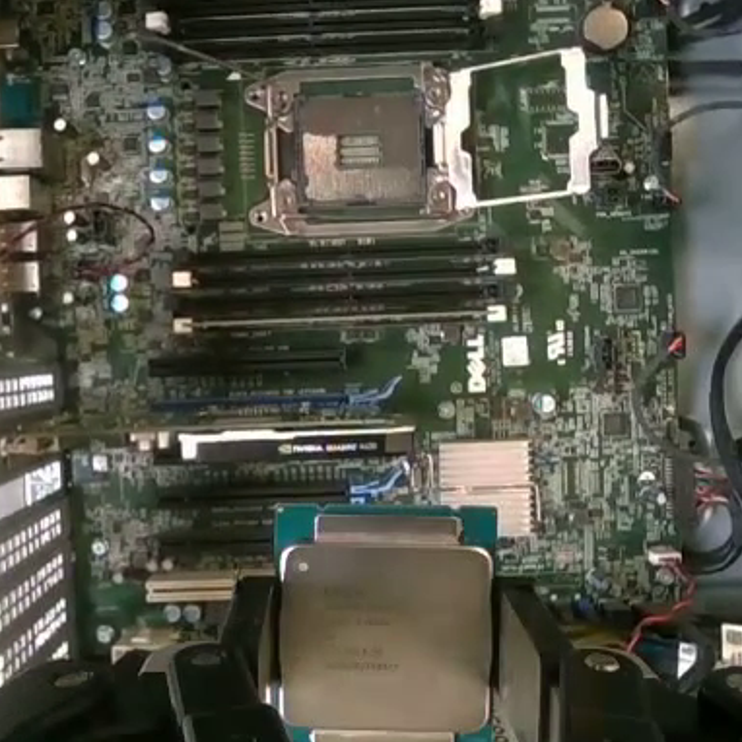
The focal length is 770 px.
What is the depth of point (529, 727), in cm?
12.5
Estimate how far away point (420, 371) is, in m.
0.36
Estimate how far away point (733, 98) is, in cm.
36.9
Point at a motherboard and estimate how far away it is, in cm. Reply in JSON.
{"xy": [356, 259], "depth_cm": 35.4}
